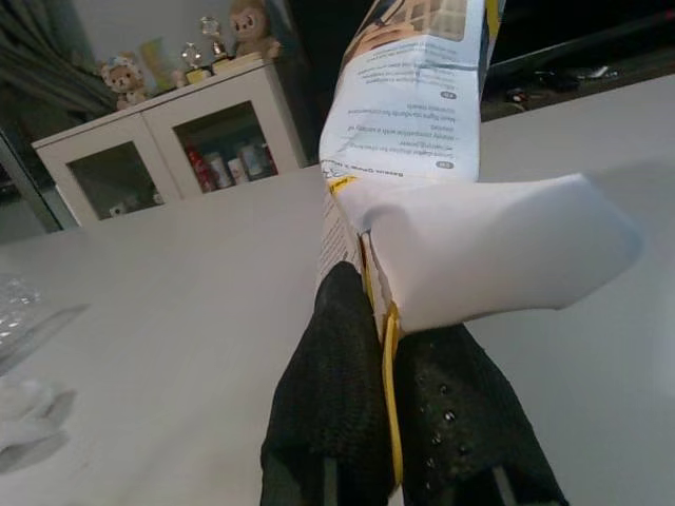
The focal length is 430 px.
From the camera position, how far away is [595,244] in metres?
0.07

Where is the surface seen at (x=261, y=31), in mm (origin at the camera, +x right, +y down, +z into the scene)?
(-236, -651, 1236)

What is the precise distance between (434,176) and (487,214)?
0.03 m

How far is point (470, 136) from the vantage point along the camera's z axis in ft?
0.35

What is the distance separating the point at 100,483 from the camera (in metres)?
0.20

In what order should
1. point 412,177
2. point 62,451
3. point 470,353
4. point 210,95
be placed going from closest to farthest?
1. point 470,353
2. point 412,177
3. point 62,451
4. point 210,95

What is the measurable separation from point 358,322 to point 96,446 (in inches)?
8.65

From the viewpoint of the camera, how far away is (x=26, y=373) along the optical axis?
1.059ft

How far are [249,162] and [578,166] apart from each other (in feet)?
3.36

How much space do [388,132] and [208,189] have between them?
1.19 meters

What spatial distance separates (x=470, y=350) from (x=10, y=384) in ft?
1.02

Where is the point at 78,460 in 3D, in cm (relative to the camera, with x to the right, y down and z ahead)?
(-13.4, 10.4, 21.7)

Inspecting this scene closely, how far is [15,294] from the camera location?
0.41m

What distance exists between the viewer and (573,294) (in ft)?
0.24

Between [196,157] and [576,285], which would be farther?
[196,157]

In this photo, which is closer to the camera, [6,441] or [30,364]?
[6,441]

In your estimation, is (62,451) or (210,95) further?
(210,95)

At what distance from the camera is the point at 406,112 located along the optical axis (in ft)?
0.38

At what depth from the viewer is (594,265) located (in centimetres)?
7.3

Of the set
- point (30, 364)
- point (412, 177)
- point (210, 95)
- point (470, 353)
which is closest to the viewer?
point (470, 353)

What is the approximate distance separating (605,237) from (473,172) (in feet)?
0.12

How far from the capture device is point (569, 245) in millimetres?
73

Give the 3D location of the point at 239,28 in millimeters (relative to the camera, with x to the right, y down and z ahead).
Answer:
(-299, -660, 1240)
